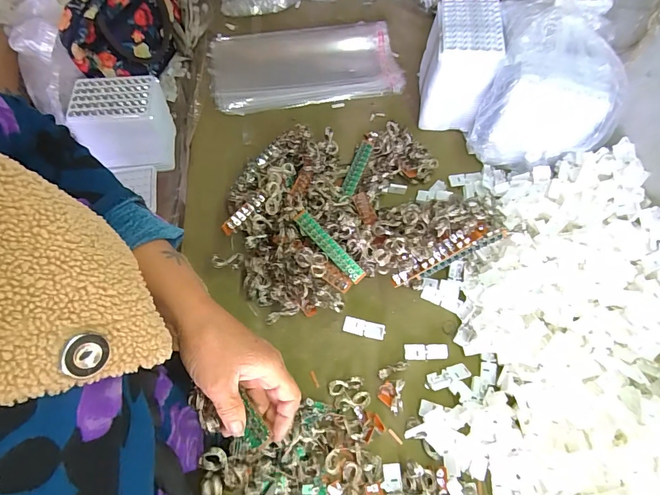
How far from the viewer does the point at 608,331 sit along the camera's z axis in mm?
485

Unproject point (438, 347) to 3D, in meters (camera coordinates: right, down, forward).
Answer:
(0.143, 0.132, 0.504)

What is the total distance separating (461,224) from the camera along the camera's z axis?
496mm

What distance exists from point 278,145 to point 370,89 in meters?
0.234

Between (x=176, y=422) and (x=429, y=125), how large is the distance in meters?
0.578

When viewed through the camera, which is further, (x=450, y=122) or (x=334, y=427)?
(x=450, y=122)

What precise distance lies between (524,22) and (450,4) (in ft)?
0.366

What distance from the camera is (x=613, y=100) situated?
50.3cm

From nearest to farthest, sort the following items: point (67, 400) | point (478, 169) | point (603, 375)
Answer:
point (67, 400) → point (603, 375) → point (478, 169)

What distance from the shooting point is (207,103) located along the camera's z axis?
0.686 meters

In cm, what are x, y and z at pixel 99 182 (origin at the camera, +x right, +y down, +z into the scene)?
(-19.9, -5.6, 33.1)

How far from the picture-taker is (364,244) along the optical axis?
525mm

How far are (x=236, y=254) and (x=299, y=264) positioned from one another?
3.99 inches

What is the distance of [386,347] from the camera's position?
513mm

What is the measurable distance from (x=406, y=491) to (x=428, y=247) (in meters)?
0.285

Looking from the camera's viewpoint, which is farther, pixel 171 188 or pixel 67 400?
pixel 171 188

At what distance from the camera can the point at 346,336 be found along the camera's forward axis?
1.704 feet

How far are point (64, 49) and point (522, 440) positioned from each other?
0.857m

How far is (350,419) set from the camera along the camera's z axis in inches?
18.50

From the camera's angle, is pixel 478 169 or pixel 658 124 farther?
pixel 478 169

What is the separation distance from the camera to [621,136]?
546 mm

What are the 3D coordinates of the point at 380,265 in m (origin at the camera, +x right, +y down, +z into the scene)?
(0.067, 0.024, 0.509)

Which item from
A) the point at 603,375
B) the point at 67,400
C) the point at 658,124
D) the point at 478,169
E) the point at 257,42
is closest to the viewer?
the point at 67,400
